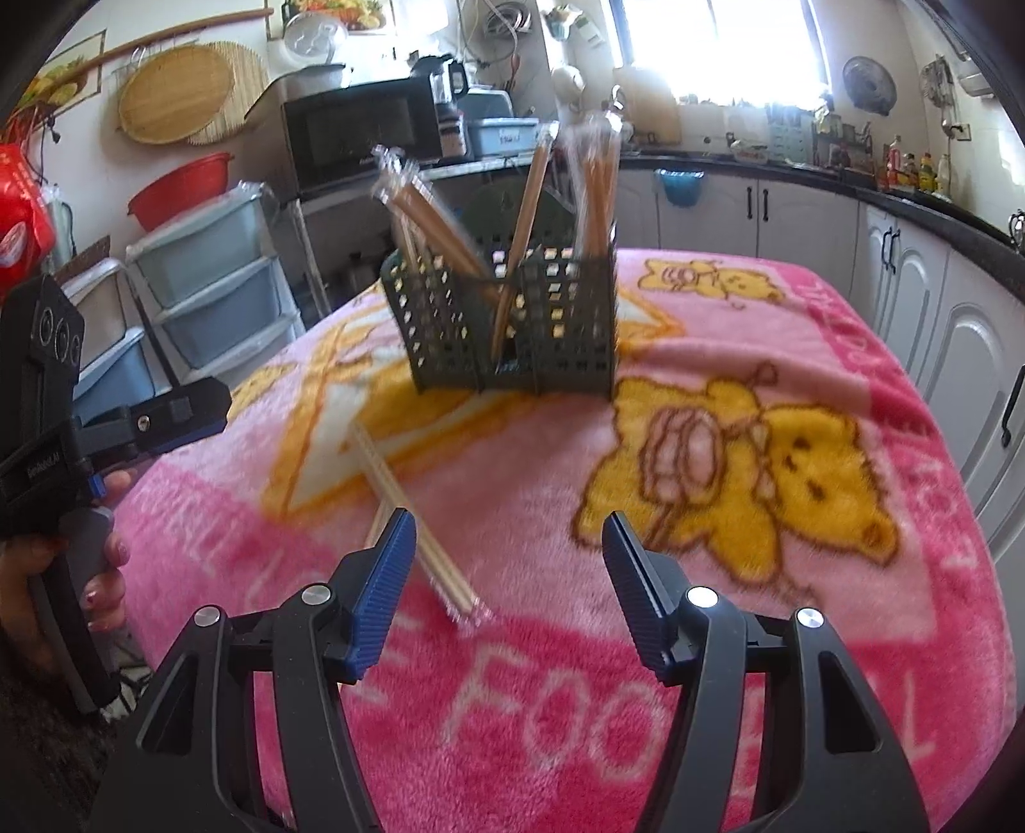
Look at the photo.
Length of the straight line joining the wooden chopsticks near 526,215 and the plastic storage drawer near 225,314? 79.5 cm
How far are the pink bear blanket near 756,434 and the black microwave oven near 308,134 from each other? 103.0 cm
